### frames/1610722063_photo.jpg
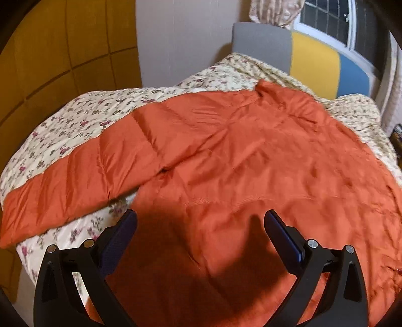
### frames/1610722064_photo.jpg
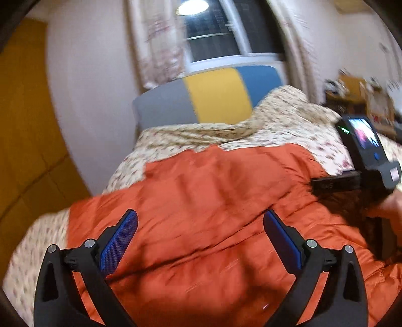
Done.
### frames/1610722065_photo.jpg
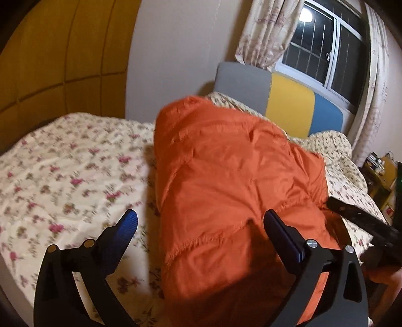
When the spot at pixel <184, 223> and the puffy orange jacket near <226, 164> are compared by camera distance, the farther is the puffy orange jacket near <226, 164>.
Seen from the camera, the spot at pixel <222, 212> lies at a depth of 4.6 inches.
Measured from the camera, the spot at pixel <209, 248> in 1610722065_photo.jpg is 3.9 inches away.
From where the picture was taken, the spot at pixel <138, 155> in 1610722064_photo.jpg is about 30.0 inches away.
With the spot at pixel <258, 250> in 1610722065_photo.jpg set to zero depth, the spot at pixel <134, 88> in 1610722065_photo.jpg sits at 48.7 inches.
